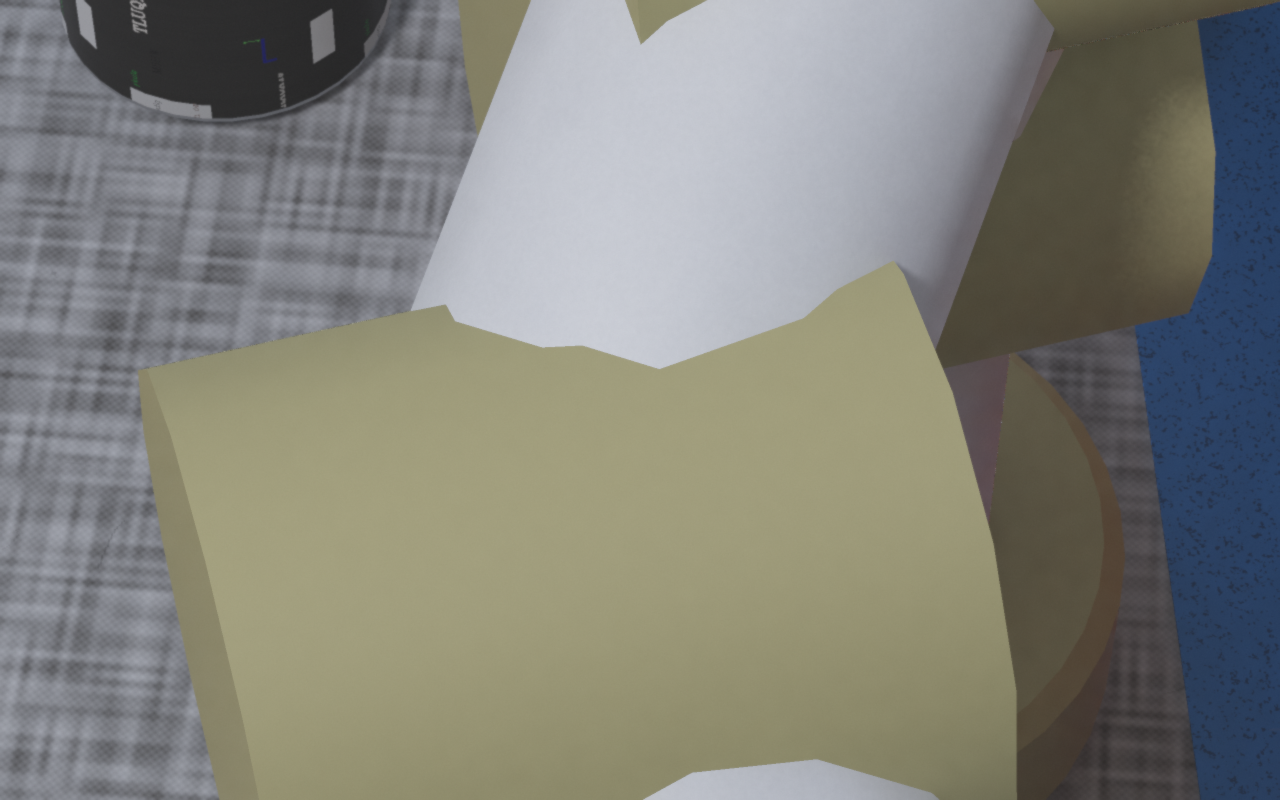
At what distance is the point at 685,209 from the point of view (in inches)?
21.46

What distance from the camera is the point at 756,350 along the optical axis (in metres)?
0.544

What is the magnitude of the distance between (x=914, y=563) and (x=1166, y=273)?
134mm

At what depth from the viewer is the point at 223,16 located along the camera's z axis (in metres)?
0.830

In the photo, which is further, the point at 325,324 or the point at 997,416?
the point at 325,324

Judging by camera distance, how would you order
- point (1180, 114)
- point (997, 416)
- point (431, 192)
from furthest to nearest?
point (431, 192), point (997, 416), point (1180, 114)

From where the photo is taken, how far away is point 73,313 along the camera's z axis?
2.725ft

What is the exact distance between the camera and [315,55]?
84.8 centimetres

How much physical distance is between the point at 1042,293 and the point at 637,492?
134 millimetres

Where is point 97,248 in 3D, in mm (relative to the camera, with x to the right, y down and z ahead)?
(-104, -29, 840)

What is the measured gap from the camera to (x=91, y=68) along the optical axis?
33.83 inches

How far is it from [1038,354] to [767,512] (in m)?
0.300

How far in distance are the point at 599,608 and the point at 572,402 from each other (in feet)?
0.089

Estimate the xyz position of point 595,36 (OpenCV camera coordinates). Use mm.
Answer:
(-6, -46, 556)

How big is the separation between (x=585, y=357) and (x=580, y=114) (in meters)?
0.033

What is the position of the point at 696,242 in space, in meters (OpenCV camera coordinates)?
(0.007, -0.020, 0.544)

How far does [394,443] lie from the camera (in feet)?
1.754

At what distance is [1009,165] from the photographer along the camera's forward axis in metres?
0.634

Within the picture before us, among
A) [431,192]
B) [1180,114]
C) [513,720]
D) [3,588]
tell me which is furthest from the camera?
[431,192]

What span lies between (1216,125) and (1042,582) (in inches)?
5.67

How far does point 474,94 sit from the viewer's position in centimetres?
69.7

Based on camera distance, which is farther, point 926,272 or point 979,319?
point 979,319

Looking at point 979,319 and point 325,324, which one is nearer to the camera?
point 979,319
